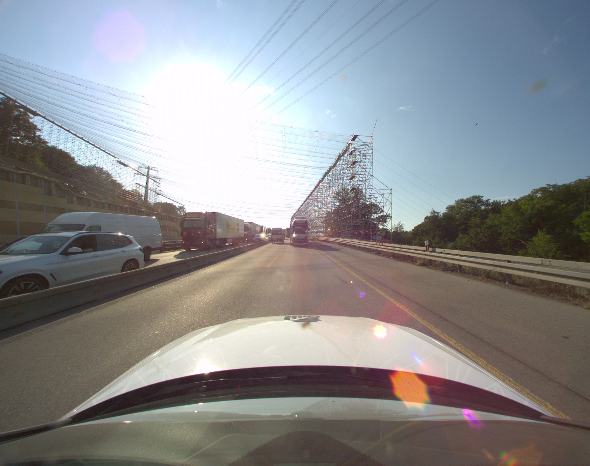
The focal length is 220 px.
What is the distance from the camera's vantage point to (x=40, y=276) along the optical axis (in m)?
4.79

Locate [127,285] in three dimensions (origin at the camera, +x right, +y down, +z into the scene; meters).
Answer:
(-4.91, 1.53, 6.32)

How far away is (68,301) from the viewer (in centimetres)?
470

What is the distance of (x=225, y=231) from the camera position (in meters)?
26.8

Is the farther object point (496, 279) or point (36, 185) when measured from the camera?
point (36, 185)

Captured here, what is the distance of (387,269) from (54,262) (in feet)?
34.2

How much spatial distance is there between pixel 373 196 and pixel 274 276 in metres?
28.1

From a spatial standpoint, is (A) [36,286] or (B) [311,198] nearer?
(A) [36,286]

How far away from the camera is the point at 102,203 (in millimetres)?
63847

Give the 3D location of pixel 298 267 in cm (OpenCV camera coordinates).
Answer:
(0, 168, 1051)

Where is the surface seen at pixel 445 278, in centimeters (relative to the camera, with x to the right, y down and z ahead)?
(498, 158, 753)

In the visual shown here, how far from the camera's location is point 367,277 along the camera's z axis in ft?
26.2

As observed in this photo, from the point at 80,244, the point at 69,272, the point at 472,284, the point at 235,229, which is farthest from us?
the point at 235,229

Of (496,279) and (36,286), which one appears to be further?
(496,279)

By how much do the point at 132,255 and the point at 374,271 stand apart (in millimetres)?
8992

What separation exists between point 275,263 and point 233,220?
20.5 metres

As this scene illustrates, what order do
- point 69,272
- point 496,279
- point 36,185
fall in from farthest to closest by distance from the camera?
point 36,185, point 496,279, point 69,272

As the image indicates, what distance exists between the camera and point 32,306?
4.06 metres

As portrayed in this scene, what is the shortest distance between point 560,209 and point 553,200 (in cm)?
824

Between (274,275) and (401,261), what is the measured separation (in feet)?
25.8

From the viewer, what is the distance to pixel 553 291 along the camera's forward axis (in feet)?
19.0

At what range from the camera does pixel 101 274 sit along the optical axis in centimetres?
632

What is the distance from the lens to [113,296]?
5.69m
